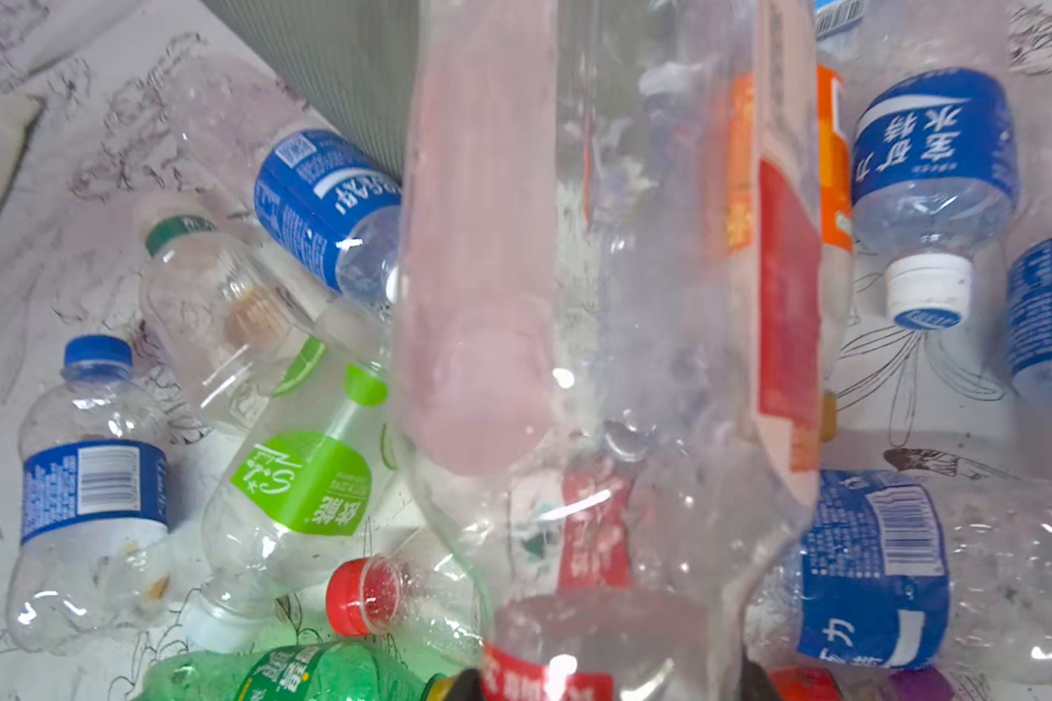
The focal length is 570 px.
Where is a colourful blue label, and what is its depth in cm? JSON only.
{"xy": [877, 601], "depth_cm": 19.1}
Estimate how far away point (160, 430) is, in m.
0.34
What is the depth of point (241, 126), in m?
0.40
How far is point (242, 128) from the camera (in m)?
0.40
